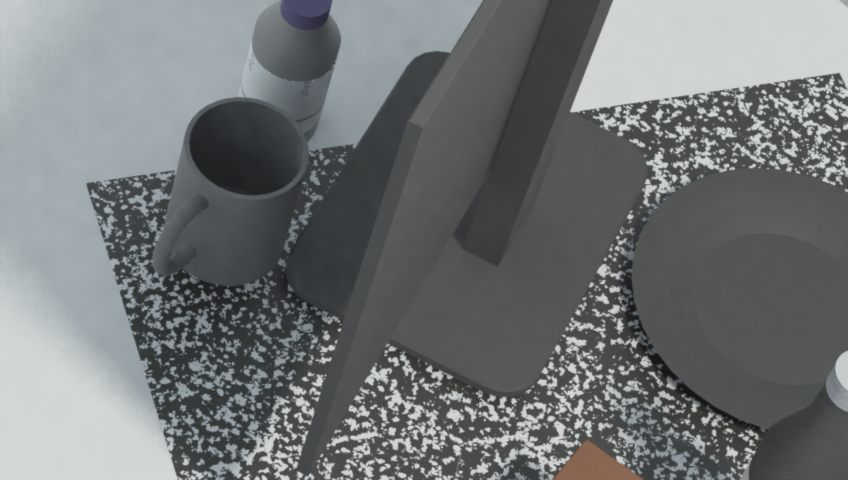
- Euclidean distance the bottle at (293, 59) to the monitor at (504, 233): 0.5 feet
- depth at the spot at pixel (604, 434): 6.4 feet
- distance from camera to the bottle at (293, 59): 6.4 feet
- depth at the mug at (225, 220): 6.2 feet
